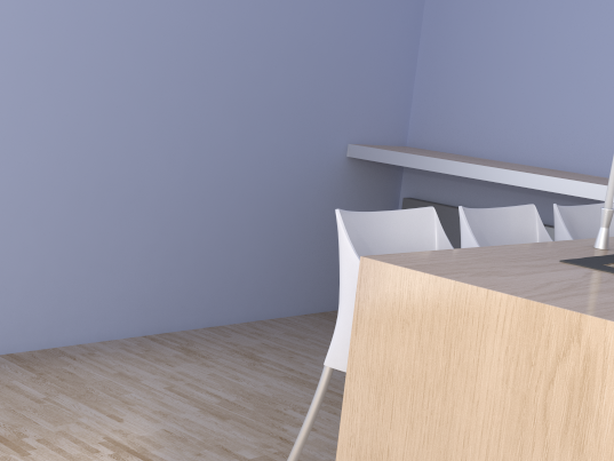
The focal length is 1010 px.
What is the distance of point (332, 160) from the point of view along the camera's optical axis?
4.89 meters

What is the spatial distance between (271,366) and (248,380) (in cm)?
23

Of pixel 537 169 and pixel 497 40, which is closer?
pixel 537 169

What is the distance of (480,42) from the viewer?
16.3 ft

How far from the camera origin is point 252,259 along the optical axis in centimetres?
462

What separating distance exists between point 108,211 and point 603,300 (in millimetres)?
2278

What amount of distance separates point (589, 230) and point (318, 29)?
1.60 metres

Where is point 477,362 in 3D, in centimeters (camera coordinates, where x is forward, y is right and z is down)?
(224, 38, 29)

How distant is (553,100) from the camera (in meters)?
4.70

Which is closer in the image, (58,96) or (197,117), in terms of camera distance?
(58,96)

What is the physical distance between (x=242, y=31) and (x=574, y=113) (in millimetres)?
1545

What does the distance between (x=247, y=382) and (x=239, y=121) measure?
1.23 metres

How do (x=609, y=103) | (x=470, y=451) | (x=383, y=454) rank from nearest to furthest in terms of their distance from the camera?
(x=470, y=451), (x=383, y=454), (x=609, y=103)

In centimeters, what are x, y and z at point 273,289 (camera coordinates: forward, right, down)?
(476, -16, 28)

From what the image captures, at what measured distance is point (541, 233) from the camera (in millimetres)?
3445

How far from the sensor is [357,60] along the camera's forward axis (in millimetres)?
4896

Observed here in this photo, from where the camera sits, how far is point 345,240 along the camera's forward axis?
8.88ft

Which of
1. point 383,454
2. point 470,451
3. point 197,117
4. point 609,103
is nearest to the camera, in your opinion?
point 470,451

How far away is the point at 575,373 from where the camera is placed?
6.81 ft

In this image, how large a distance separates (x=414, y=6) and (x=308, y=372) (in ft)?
6.92

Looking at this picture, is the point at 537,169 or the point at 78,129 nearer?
the point at 78,129

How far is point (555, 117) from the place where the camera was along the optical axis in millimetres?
4699

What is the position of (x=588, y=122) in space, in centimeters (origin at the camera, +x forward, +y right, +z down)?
(459, 126, -48)
